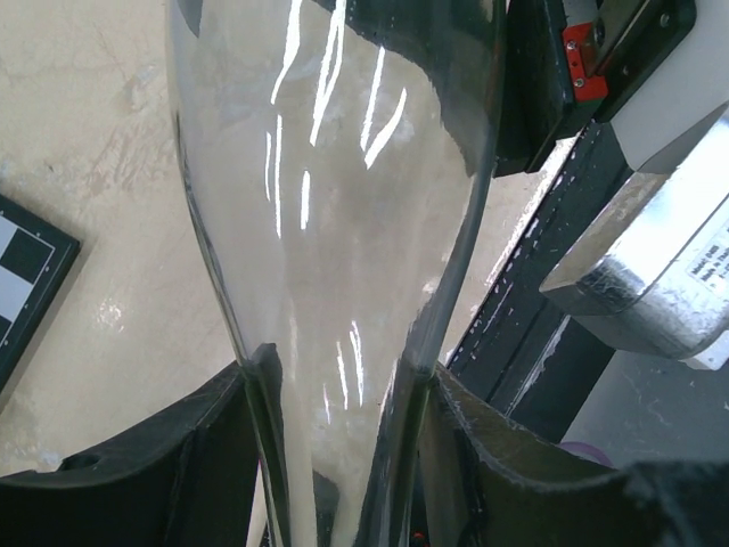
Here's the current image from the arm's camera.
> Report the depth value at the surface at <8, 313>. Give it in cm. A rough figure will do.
Looks like 40 centimetres.
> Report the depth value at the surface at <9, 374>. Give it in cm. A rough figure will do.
Looks like 42 centimetres.
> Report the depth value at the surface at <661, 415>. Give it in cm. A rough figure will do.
Looks like 40 centimetres.
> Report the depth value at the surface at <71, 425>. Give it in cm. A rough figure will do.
Looks like 42 centimetres.
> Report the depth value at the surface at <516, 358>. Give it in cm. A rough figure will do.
Looks like 40 centimetres.
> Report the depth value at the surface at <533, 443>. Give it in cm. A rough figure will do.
Looks like 8 centimetres.
